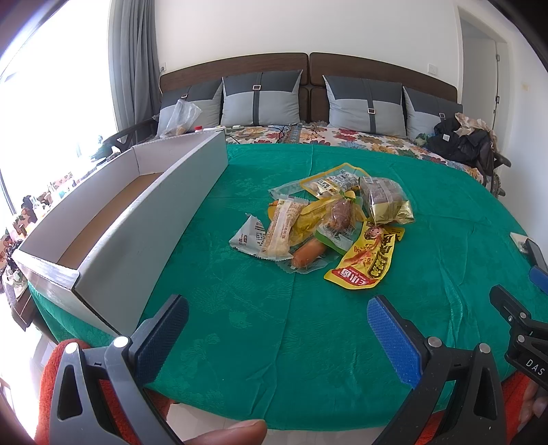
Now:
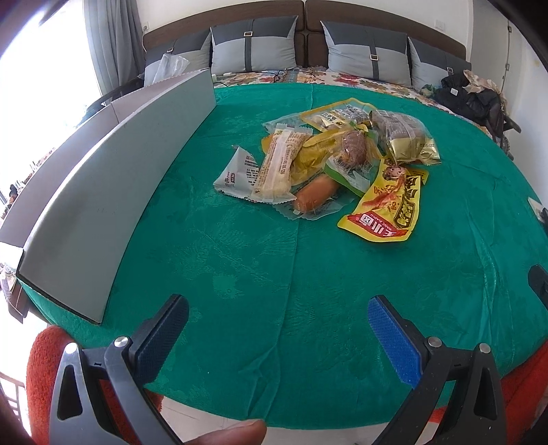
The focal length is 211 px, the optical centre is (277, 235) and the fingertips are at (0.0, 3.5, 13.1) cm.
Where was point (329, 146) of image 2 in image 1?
[322, 213]
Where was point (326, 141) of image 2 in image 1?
[319, 209]
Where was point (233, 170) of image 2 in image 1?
[246, 233]
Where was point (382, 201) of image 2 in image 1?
[360, 258]
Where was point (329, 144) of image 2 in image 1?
[321, 211]
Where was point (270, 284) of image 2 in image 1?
[272, 319]
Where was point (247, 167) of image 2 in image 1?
[256, 231]
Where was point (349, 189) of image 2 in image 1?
[334, 249]
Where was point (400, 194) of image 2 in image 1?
[376, 251]
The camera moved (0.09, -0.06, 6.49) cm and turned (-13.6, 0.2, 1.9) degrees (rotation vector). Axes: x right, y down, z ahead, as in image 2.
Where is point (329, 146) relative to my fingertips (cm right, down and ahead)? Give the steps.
Same point in image 1: (322, 213)
Lens distortion: too large to triangulate
Depth by eye ~ 23.7 cm
Right of the camera ~ 6.5 cm
Down from the camera ~ -10.9 cm
From the fingertips = (right, down, depth) - fingertips = (6.5, -10.9, 23.7) - (0.0, 3.5, 13.1) = (6.5, -14.4, 10.6) cm
Between the fingers? no
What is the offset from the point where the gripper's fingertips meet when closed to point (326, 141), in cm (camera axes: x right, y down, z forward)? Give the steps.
Same point in image 1: (319, 209)
Lens distortion: too large to triangulate
Depth by eye ~ 23.4 cm
Right of the camera ~ 6.1 cm
Down from the camera ~ -11.4 cm
From the fingertips = (right, down, depth) - fingertips = (6.1, -11.4, 23.4) - (0.0, 3.5, 13.1) = (6.1, -14.9, 10.3) cm
Between the fingers? no
